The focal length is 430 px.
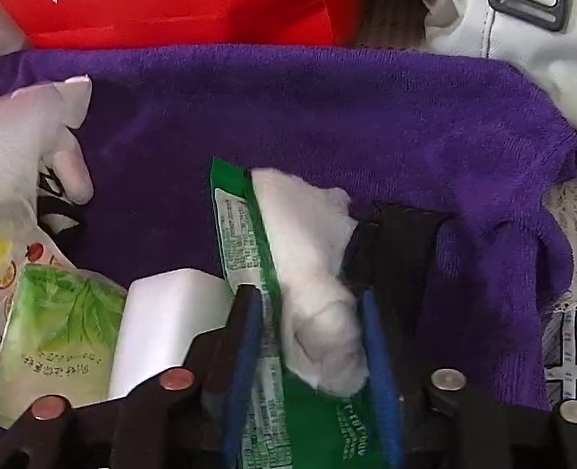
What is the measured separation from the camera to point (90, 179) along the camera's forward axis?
21.3 cm

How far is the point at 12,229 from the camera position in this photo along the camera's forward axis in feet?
0.55

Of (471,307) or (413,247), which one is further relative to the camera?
(413,247)

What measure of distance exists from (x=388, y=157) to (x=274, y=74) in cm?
6.7

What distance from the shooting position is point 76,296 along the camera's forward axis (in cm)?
16.2

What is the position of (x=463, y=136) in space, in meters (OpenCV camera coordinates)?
(0.071, -0.039, 0.161)

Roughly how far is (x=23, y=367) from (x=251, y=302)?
0.12m

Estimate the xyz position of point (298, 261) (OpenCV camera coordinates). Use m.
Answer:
(0.003, 0.008, 0.120)

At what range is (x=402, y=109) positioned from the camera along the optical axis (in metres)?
0.18

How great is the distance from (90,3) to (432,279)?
0.22 meters

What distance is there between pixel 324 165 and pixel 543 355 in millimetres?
125

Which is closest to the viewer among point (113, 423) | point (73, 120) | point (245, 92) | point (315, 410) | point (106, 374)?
point (113, 423)

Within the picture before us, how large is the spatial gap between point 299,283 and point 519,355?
7.1 cm

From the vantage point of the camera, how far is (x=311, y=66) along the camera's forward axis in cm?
18.4

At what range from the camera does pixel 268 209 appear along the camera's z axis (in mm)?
131

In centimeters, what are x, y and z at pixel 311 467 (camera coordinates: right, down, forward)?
(0.5, 5.9, 9.7)

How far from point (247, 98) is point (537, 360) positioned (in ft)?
0.57

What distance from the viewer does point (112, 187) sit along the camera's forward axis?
216 mm

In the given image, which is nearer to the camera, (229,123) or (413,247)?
(413,247)

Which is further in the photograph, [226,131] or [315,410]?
[226,131]

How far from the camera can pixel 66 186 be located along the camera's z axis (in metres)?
0.20

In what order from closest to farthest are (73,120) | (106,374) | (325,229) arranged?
(325,229) < (106,374) < (73,120)

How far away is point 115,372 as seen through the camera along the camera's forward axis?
14.2 cm
